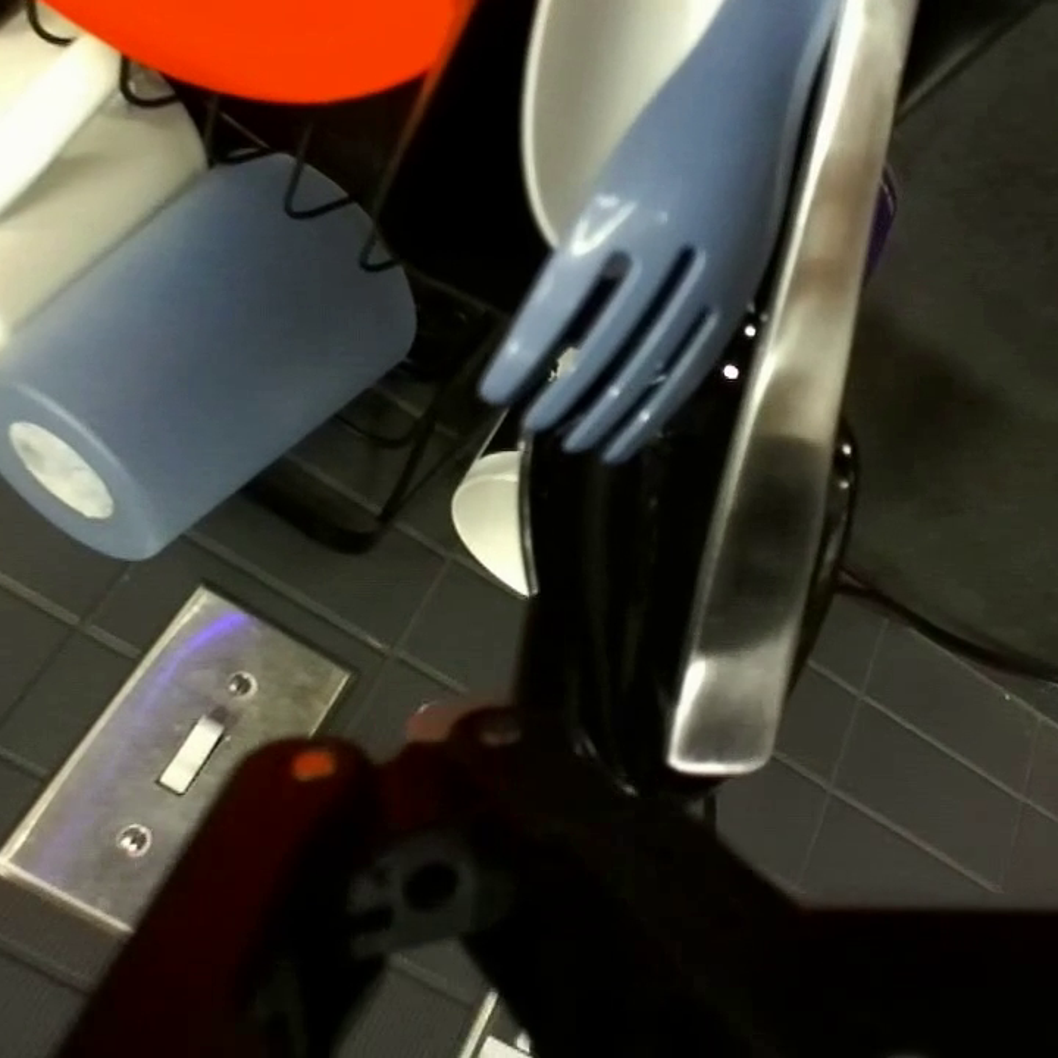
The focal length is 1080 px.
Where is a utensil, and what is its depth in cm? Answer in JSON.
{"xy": [644, 288], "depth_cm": 13.1}
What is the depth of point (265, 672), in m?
0.393
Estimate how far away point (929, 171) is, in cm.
32.3
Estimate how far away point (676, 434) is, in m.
0.148
